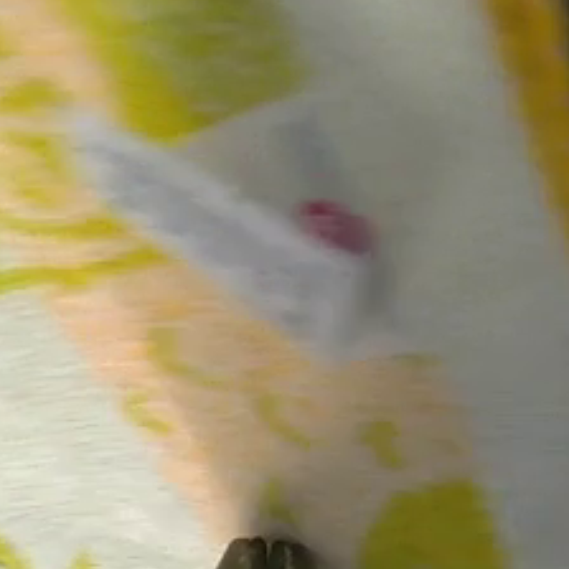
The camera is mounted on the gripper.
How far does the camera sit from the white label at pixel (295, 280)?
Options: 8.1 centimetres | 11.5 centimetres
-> 11.5 centimetres
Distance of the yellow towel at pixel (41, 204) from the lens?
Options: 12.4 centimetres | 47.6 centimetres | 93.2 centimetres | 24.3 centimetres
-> 12.4 centimetres
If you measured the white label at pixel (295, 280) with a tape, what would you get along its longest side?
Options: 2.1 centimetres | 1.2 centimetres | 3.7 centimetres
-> 3.7 centimetres
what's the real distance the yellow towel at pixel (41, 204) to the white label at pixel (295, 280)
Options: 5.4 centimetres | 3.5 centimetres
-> 3.5 centimetres
